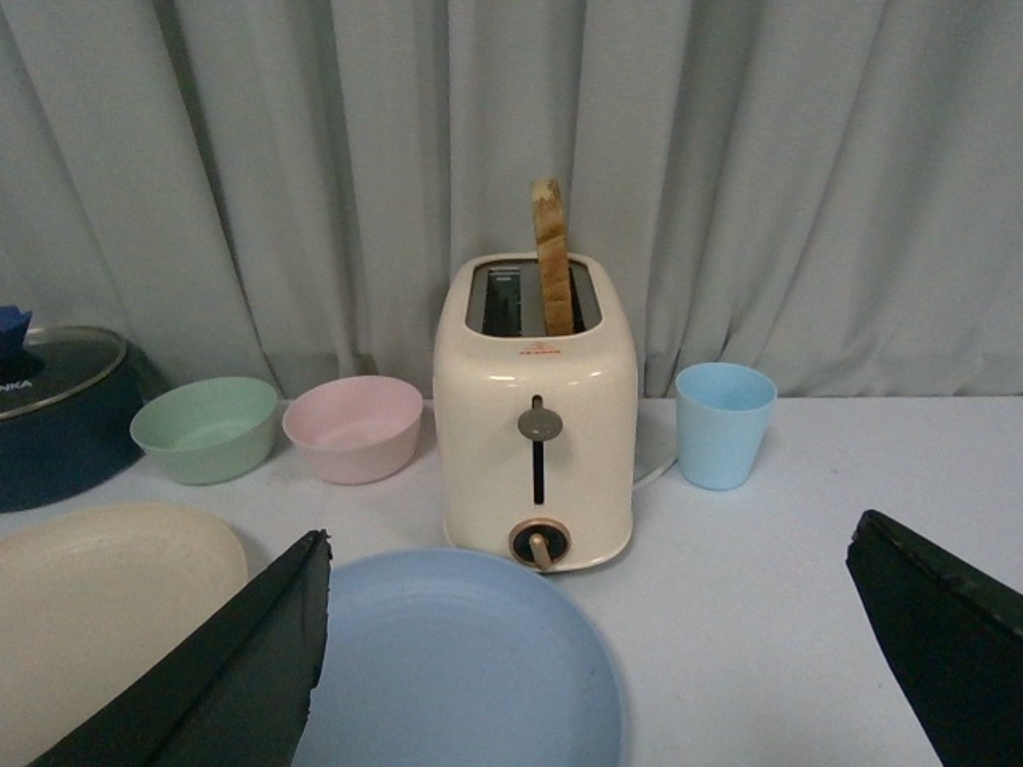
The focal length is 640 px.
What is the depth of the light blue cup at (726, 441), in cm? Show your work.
Real size ≈ 10.1 cm
Endpoints: (726, 363), (726, 488)
Size in the image = 488 − 363 = 125 px
Distance = focal length × real size ÷ size in the image = 640 × 10.1 ÷ 125 = 51.7 cm
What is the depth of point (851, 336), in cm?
57.6
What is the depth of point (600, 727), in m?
0.324
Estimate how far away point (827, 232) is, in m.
0.514
